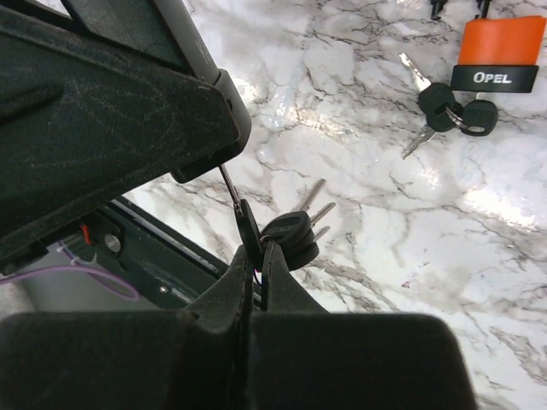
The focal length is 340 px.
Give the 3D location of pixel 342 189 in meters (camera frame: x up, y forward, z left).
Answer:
(0.016, 0.306, -0.061)

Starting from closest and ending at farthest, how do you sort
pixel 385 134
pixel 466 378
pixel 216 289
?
pixel 466 378 → pixel 216 289 → pixel 385 134

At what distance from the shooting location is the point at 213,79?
0.278 ft

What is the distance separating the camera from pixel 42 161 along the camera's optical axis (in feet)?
0.228

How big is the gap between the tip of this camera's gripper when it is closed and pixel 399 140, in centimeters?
17.4

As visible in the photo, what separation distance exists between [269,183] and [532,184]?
215mm

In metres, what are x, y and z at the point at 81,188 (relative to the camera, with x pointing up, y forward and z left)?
(0.004, 0.073, 0.043)

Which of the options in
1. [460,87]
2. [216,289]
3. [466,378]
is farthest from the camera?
[460,87]

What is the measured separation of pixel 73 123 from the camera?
0.069 metres

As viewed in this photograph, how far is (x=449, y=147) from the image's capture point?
9.96 inches

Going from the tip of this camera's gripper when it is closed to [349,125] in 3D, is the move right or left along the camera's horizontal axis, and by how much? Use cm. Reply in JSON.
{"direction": "right", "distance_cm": 6.8}

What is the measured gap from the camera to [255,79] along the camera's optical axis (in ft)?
0.976

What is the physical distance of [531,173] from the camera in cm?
23.8

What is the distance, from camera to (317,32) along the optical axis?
260mm

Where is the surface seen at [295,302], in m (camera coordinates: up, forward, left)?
(-0.024, 0.083, -0.005)

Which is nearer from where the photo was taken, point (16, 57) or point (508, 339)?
point (16, 57)

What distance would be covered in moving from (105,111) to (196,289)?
0.423 meters

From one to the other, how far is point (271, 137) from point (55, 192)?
0.836ft

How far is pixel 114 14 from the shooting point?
6.9 centimetres

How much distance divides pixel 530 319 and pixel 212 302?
12.28 inches

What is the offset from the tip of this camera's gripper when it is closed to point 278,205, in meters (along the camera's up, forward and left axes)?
(0.021, 0.195, -0.009)

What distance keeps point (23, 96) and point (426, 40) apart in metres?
0.246

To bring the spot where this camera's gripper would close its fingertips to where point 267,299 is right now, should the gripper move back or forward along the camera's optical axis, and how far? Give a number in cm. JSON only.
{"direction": "back", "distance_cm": 6.3}

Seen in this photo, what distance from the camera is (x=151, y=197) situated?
0.423 meters

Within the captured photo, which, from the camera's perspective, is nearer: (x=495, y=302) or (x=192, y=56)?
(x=192, y=56)

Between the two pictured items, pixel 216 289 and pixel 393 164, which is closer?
pixel 216 289

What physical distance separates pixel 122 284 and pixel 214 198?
26.1 cm
